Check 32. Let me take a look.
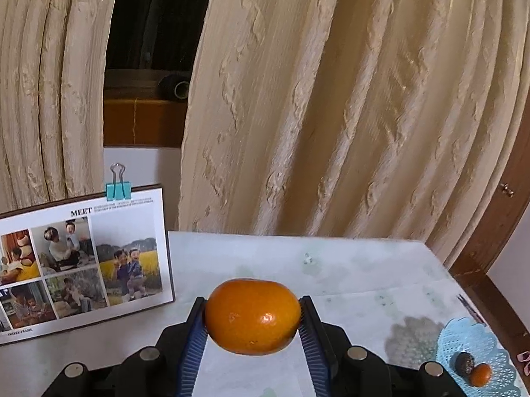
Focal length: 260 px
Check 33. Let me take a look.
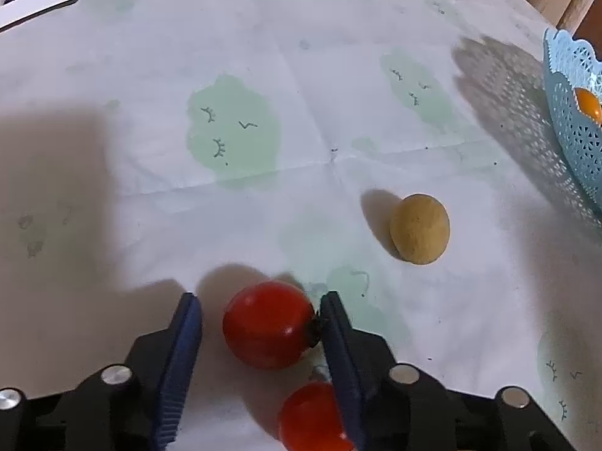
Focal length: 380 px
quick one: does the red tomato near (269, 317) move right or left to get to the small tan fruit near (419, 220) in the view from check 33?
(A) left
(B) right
B
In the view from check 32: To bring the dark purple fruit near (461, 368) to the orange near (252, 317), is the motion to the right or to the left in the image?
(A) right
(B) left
B
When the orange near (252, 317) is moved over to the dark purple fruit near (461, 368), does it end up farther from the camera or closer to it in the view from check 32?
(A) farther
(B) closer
A
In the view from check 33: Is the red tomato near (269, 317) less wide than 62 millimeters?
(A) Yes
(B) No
A
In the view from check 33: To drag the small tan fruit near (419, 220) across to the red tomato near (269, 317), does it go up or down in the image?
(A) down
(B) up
A
